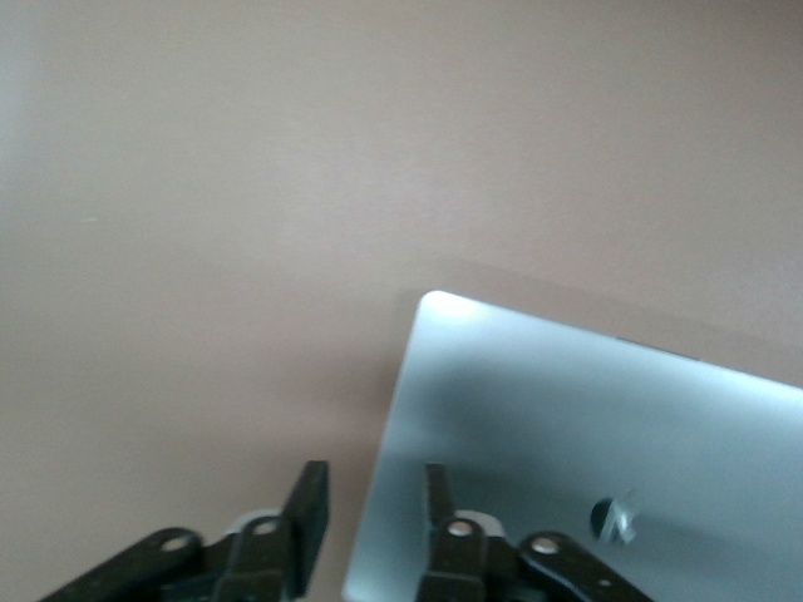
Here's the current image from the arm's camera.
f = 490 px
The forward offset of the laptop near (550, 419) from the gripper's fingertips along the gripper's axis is 14.1 centimeters.
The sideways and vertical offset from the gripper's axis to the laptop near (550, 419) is 10.1 centimeters right and 2.1 centimeters down.
